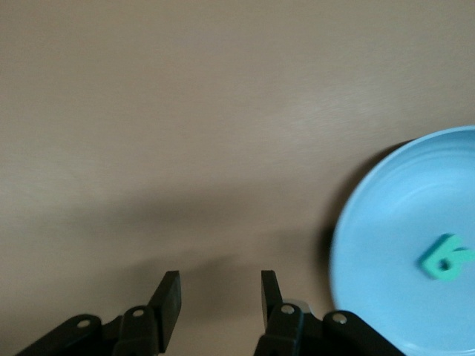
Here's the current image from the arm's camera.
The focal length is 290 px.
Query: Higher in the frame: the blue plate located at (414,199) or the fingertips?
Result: the blue plate located at (414,199)
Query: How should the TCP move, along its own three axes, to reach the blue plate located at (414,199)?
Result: 5.7 in right, then 1.5 in up, then 2.3 in forward
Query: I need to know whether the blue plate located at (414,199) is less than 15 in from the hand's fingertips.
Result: yes
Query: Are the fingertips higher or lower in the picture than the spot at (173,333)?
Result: higher
